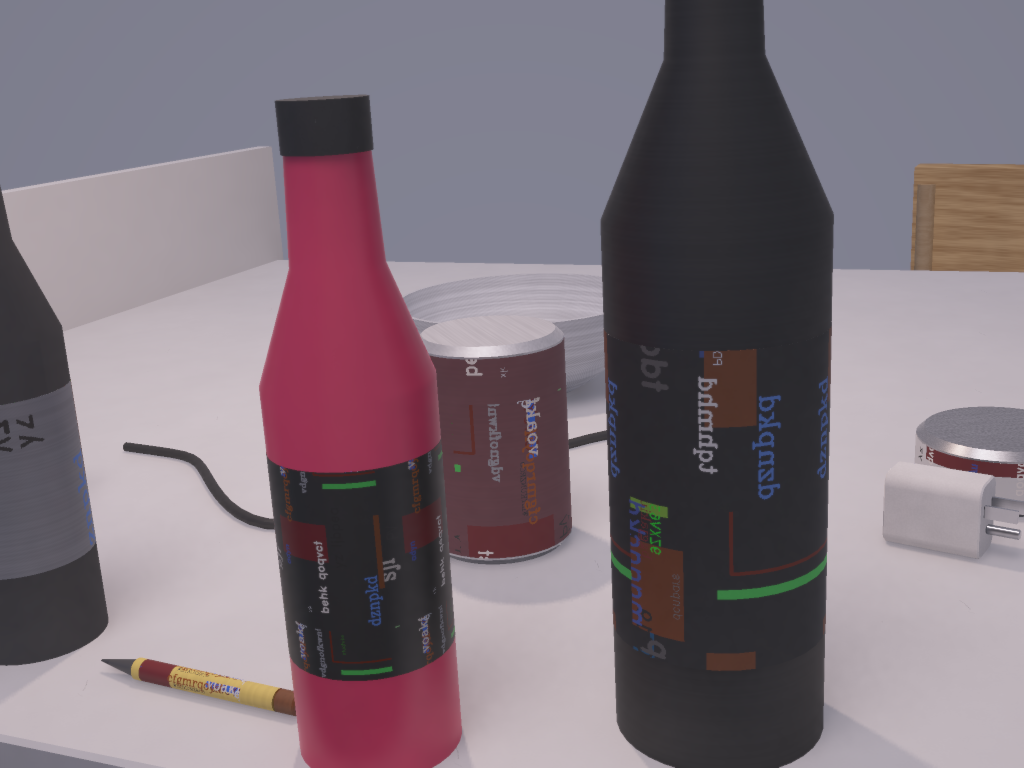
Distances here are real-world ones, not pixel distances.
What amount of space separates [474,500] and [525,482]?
0.026 metres

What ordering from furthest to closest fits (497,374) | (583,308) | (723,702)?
1. (583,308)
2. (497,374)
3. (723,702)

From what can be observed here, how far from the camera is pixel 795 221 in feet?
1.195

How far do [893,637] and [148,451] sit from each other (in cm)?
48.7

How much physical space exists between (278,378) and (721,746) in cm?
19.4

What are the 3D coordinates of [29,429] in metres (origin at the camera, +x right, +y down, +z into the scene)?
(-0.198, 0.019, 0.492)

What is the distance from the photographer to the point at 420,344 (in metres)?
0.401

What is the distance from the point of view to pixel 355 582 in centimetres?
39.5

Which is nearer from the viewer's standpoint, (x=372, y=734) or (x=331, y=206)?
(x=331, y=206)

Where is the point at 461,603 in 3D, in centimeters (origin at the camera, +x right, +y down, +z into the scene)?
(-2.3, 10.0, 54.7)

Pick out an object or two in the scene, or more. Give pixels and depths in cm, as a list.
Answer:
- pen (208,684): 47.4 cm
- can (503,436): 56.5 cm

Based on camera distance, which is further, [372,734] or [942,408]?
[942,408]

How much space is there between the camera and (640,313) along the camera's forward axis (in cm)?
37.8

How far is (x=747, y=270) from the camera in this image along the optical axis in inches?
14.26

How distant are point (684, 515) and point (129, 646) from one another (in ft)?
0.890

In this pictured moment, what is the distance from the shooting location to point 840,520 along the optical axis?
0.616 meters

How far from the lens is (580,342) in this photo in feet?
2.631

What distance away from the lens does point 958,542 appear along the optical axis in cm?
56.2
